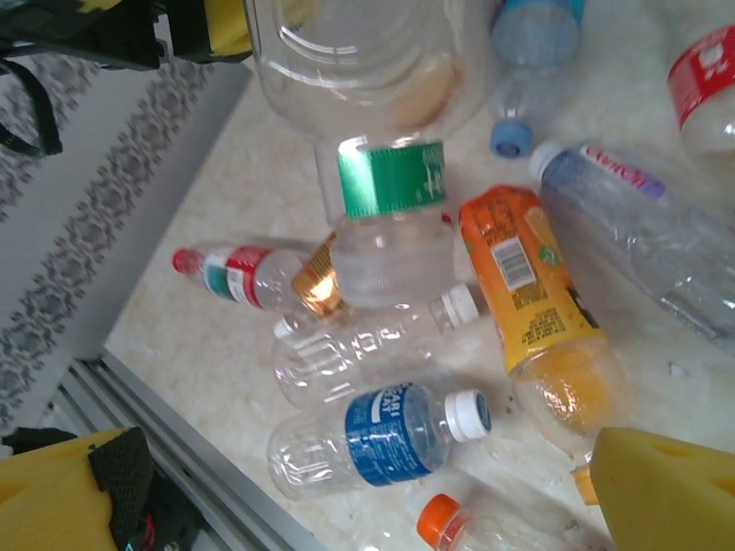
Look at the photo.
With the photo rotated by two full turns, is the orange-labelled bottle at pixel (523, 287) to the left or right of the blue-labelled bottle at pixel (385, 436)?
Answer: right
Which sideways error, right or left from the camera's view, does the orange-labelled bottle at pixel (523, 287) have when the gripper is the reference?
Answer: right
